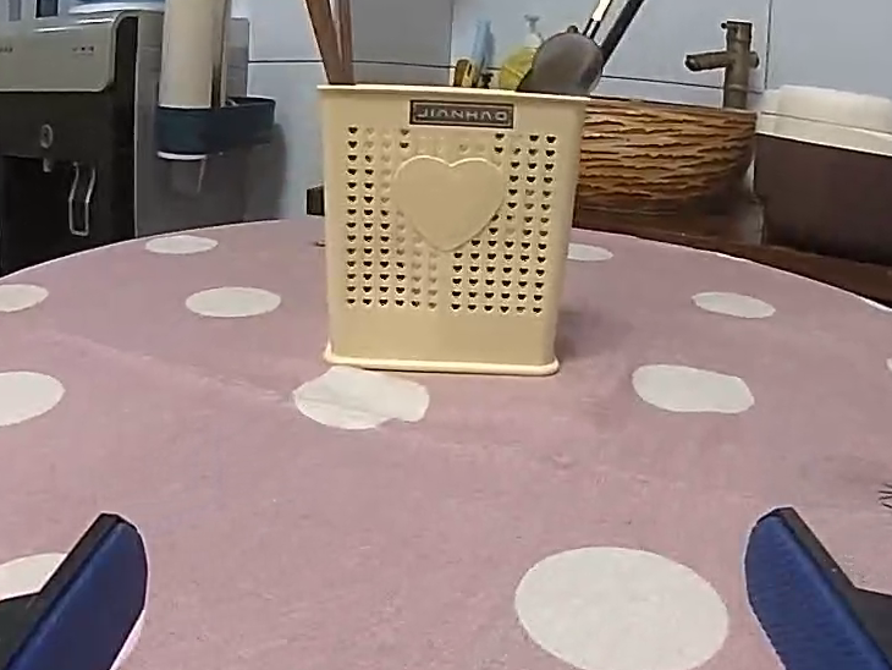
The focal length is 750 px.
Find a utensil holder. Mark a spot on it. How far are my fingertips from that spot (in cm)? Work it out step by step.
Where the fingertips would meet: at (452, 512), depth ≈ 12.9 cm
Utensil holder: at (446, 185), depth ≈ 38.5 cm
Forward = object depth − fingertip depth = 38.5 − 12.9 = 25.6 cm
Right of the fingertips ≈ -0.1 cm
Down from the fingertips ≈ -9.8 cm
Straight-line distance = √(forward² + right² + down²) = √(25.6² + (-0.1)² + (-9.8)²) = 27.4 cm
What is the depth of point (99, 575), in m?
0.092
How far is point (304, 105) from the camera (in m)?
1.086
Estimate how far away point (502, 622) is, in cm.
22.1
